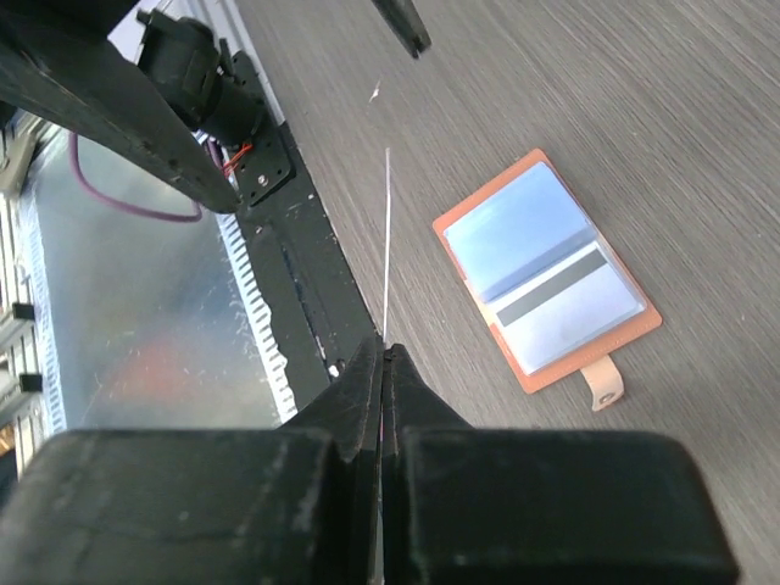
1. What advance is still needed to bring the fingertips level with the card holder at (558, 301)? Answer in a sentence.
The forward offset of the card holder at (558, 301) from the gripper's fingertips along the approach axis is 5 inches.
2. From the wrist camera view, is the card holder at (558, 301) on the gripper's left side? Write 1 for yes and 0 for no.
0
